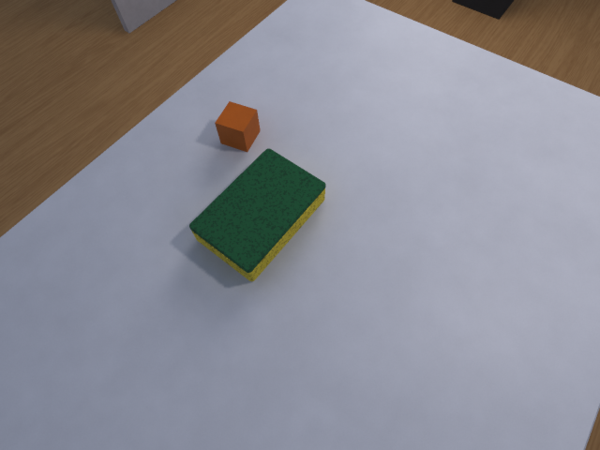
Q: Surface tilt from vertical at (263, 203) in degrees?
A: 90
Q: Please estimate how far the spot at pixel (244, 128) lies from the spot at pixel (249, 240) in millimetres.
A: 127
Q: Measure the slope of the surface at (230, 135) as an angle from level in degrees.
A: 90
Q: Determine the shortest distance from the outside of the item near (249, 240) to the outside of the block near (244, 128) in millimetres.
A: 30
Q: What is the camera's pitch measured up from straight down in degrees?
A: 28
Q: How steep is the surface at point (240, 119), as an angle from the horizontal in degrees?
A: 0
